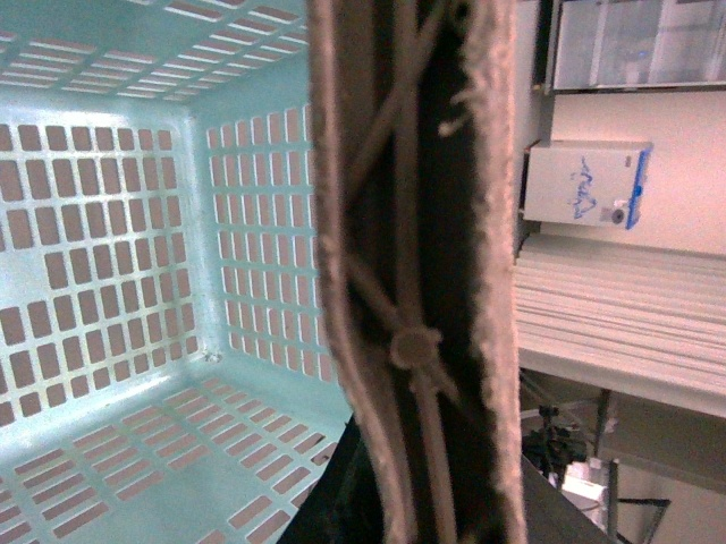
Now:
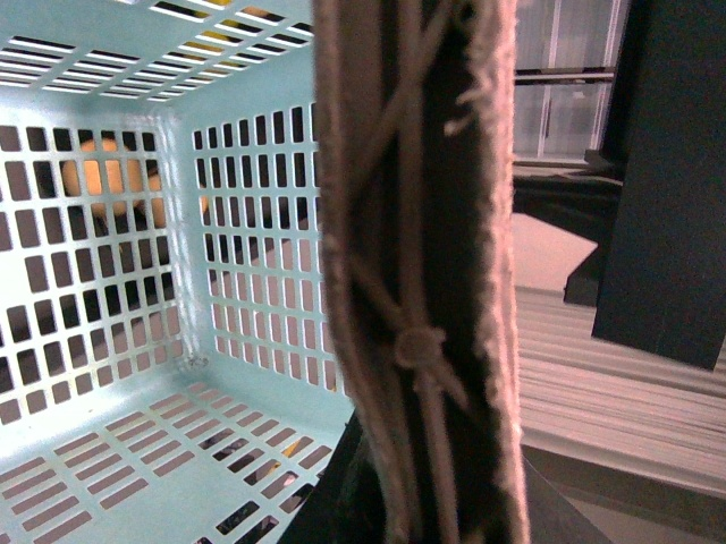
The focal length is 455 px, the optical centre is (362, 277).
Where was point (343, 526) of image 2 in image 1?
on the gripper
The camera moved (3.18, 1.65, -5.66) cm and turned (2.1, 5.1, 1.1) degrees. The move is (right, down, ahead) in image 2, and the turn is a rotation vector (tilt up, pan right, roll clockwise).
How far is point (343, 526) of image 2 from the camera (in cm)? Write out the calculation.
Match in image 1: it moves with the camera, so can't triangulate
Depth ≈ 5.4 cm
